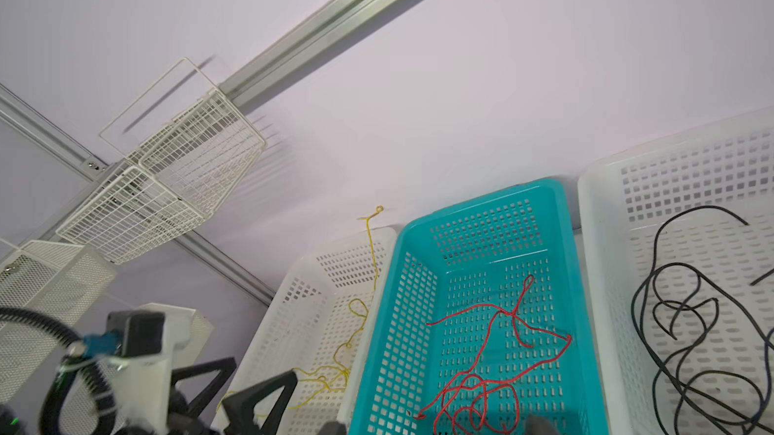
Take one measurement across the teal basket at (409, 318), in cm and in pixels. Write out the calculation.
Actual size ≈ 28.2 cm
Opposite edges: (351, 376), (592, 335)
Size in pixels = √((592 - 351)² + (376 - 335)²) = 244 px
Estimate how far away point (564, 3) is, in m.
0.328
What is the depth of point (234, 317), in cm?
79.1
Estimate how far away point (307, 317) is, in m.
0.653
